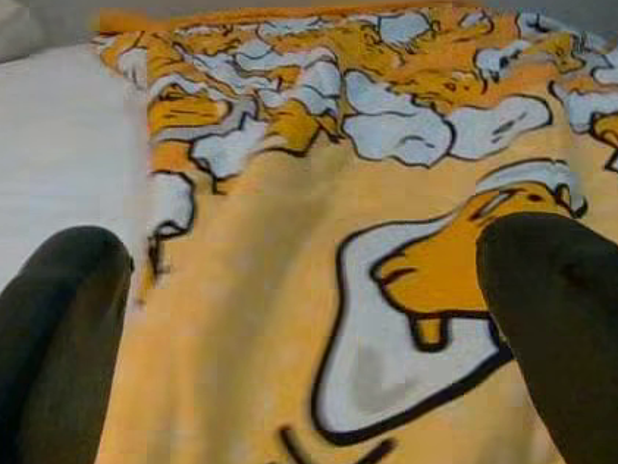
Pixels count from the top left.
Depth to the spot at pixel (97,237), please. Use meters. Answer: 0.094
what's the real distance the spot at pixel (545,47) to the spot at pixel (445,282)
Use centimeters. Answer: 56.4
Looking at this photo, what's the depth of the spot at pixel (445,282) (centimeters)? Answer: 29.8
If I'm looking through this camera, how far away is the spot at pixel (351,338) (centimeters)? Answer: 25.9
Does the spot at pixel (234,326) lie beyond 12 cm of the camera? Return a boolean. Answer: True
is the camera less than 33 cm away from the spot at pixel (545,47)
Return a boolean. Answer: False
